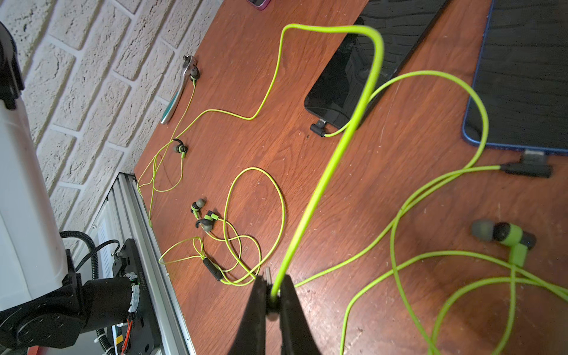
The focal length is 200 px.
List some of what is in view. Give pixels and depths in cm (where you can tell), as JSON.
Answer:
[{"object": "earphone plug", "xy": [272, 303], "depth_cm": 7.5}, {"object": "blue-edged phone", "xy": [522, 77]}, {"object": "raised cord", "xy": [328, 174]}]

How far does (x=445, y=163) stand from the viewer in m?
0.141

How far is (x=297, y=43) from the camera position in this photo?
0.832ft

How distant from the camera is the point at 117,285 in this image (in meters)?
0.291

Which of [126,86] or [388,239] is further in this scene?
[126,86]

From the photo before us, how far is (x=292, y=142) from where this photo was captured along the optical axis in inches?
8.76

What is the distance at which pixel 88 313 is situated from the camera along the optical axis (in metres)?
0.256

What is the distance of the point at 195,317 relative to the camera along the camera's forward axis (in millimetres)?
242

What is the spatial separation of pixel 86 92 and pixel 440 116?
57.9cm

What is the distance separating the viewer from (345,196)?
175mm

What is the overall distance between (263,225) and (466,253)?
0.162 meters

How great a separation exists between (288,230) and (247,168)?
0.093m

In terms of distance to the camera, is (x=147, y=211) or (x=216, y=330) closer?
(x=216, y=330)

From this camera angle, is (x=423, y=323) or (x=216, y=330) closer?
(x=423, y=323)

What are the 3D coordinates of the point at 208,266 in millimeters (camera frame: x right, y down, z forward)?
(-78, 103, 238)

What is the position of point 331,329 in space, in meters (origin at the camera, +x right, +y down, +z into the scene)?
(0.045, 0.113, 0.156)

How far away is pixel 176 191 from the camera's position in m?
0.334

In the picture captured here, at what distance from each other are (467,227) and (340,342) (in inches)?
4.58
